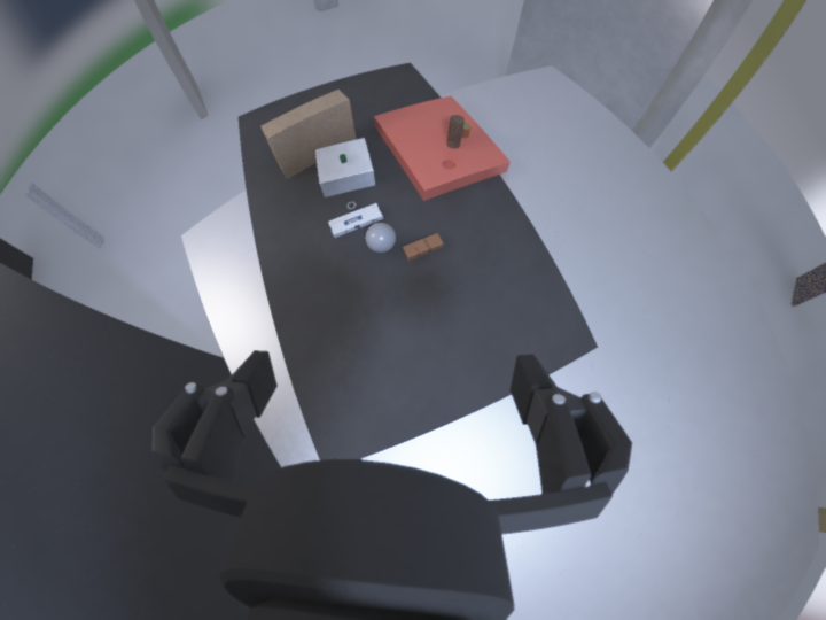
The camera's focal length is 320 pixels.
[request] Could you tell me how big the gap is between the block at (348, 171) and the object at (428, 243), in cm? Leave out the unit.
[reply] 12.2
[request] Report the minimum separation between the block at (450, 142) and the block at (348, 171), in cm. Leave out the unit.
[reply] 3.8
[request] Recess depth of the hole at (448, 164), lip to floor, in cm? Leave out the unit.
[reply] 0.8
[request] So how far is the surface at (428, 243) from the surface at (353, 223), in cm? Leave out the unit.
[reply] 10.9
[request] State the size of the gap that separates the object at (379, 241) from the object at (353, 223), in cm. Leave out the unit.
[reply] 2.0
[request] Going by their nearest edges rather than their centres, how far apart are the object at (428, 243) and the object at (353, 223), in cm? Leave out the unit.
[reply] 5.8
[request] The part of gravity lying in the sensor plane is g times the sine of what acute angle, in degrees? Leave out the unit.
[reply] 17
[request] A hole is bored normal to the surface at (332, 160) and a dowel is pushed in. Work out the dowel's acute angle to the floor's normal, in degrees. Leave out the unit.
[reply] 0
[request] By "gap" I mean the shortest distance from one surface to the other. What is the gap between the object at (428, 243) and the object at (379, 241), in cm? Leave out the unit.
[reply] 1.1
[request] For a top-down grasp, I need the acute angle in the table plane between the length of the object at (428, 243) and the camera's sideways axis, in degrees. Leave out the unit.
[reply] 25
